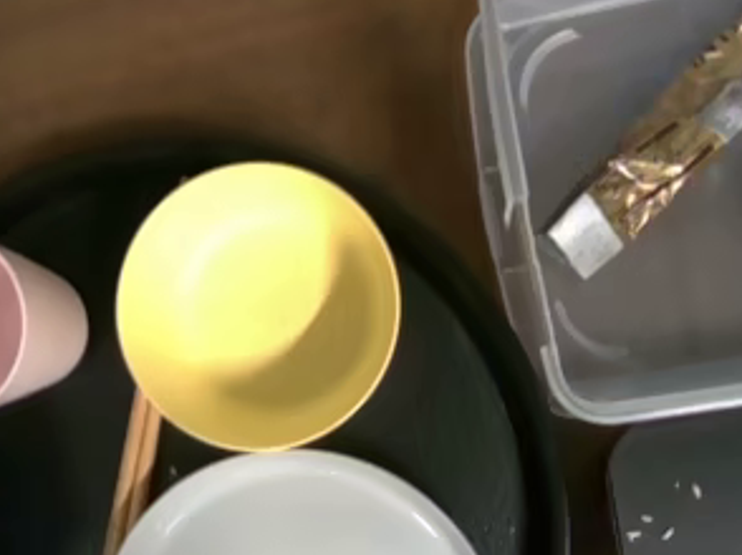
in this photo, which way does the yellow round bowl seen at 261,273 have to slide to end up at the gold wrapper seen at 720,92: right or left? Right.
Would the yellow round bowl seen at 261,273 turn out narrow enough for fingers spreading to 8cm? No.
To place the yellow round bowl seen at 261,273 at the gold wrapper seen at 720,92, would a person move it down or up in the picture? Up.
